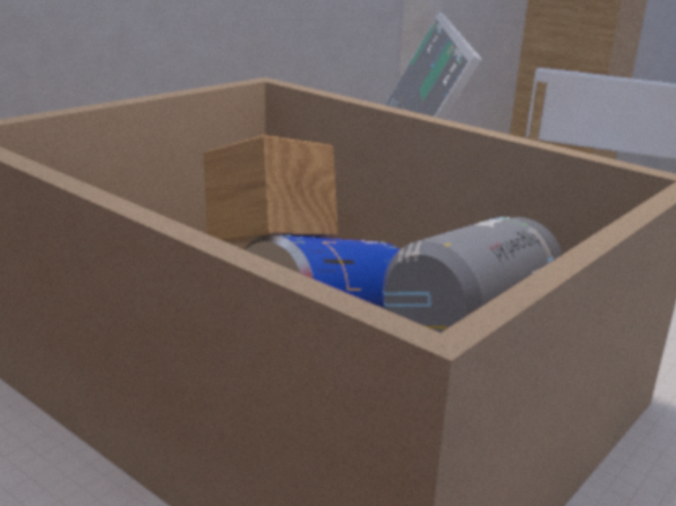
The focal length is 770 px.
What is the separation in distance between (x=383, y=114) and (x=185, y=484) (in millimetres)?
334

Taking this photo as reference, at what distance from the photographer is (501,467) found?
0.35 m

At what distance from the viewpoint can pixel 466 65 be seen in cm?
72.1

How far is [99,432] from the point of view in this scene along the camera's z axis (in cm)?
47.0

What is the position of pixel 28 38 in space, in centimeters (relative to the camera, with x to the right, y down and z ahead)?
(-105.1, -73.1, 265.0)

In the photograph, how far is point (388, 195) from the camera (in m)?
0.64

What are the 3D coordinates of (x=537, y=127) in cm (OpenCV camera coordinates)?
(51.9, -32.6, 197.8)

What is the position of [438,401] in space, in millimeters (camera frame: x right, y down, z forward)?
(37, 55, 281)

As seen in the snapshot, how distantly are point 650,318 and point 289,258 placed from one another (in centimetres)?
23.1

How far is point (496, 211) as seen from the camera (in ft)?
1.89

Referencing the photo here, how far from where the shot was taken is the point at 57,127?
55.7 centimetres

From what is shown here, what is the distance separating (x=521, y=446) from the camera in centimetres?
35.8

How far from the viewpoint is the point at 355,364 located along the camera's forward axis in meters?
0.30

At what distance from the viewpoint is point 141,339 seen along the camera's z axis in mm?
407
